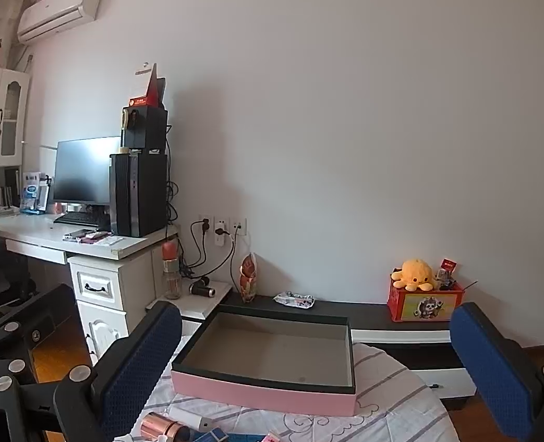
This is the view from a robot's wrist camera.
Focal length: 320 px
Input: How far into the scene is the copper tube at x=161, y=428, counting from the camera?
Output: around 332 millimeters
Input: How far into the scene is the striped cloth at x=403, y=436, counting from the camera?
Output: around 344 millimeters
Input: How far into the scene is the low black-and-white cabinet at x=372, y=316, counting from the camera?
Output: around 1375 millimeters
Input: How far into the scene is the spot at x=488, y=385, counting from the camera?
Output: around 70 millimeters
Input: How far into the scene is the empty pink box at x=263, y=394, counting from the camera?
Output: around 419 millimeters
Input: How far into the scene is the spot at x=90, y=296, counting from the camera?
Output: around 1191 millimeters
